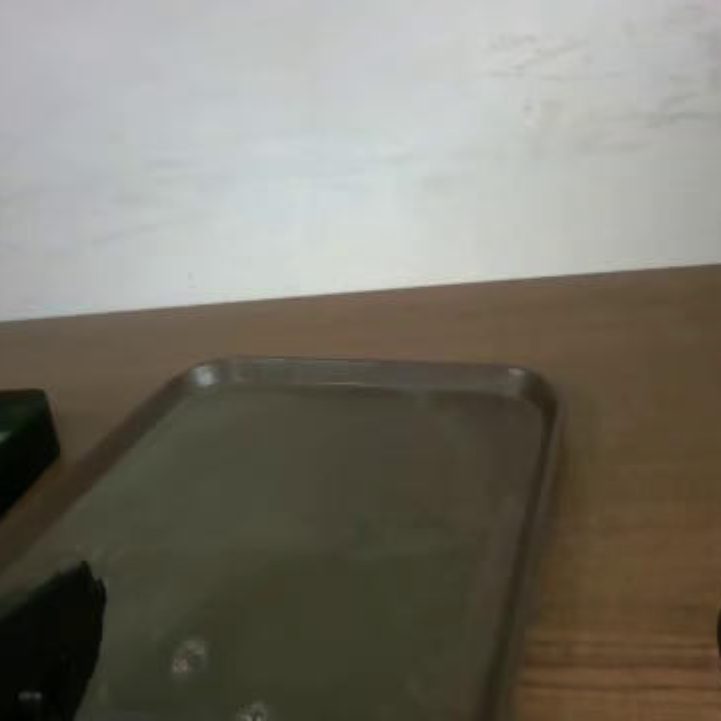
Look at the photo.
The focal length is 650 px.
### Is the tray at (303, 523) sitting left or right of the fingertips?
Left.

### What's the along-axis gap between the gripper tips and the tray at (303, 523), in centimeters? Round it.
Around 22 cm.

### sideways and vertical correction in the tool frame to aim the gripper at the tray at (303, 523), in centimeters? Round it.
Left: 6 cm; down: 16 cm.

